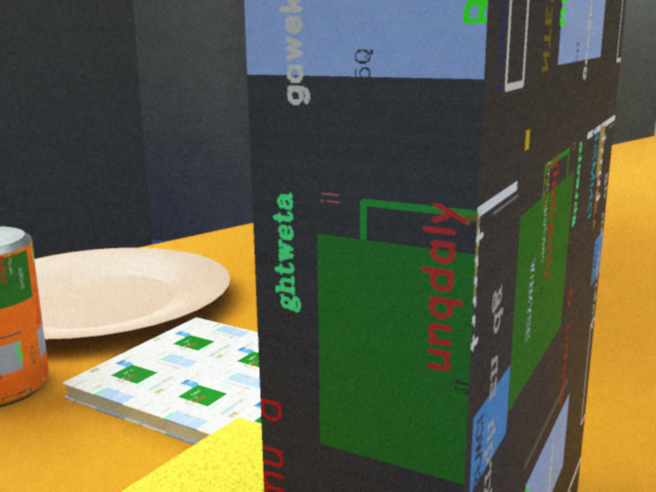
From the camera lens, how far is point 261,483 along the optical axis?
1.099ft

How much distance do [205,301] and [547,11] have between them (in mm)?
482

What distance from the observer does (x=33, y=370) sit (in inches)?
19.67

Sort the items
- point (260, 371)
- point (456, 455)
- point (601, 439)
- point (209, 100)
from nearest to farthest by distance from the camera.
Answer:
1. point (456, 455)
2. point (260, 371)
3. point (601, 439)
4. point (209, 100)

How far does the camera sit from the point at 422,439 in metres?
0.184

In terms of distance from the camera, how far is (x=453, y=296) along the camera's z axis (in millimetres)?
170

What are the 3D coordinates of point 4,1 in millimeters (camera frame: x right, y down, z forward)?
(-828, -627, 1862)

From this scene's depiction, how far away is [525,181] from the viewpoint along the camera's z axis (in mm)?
198

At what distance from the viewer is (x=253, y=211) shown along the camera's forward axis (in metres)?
0.191

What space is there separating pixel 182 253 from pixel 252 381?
1.002 ft

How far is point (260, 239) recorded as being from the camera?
19.2 centimetres

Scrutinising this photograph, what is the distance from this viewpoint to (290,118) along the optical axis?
0.586ft

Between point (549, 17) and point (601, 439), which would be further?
point (601, 439)

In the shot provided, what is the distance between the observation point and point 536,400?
0.832ft

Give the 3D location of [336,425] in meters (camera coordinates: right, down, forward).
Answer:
(0.002, 0.048, 0.196)

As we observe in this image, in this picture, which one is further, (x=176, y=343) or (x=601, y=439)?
(x=176, y=343)

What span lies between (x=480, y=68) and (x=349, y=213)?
4.7 cm

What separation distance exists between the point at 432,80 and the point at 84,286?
0.617 metres

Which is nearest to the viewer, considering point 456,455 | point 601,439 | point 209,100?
point 456,455

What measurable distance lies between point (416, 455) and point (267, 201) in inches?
2.97

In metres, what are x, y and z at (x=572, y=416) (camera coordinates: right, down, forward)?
(0.114, 0.080, 0.340)
